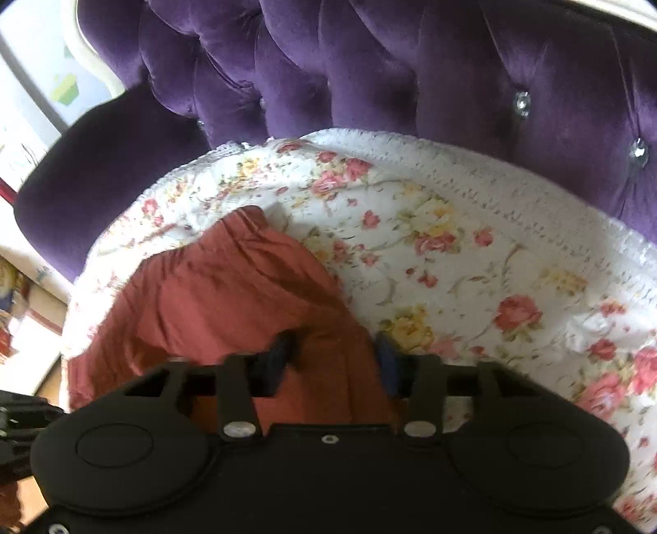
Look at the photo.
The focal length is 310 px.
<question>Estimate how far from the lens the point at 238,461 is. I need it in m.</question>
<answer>Close to 0.047 metres.</answer>
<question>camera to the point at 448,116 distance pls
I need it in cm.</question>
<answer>It's 22.0 centimetres away.</answer>
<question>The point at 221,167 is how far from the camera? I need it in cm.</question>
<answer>About 33.0 centimetres.</answer>
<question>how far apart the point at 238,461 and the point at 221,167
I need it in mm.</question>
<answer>Approximately 343 millimetres.</answer>
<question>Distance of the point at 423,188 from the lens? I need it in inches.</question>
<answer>8.3 inches or so.</answer>
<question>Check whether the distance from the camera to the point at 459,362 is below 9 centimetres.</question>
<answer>No.</answer>
